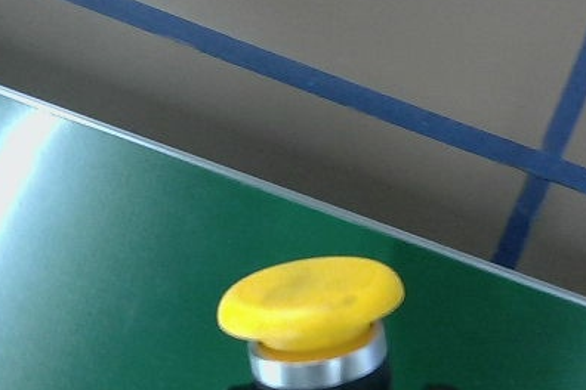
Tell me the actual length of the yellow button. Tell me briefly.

Somewhere around 0.04 meters.

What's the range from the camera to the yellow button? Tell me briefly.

Estimated at 0.15 meters.

